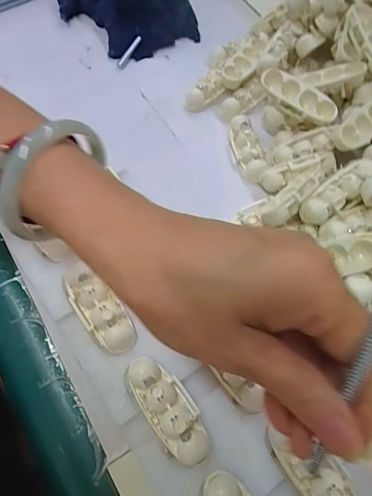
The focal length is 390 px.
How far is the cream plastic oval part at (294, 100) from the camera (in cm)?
31.2
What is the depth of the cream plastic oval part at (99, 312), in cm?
23.9
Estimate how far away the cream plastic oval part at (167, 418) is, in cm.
21.8
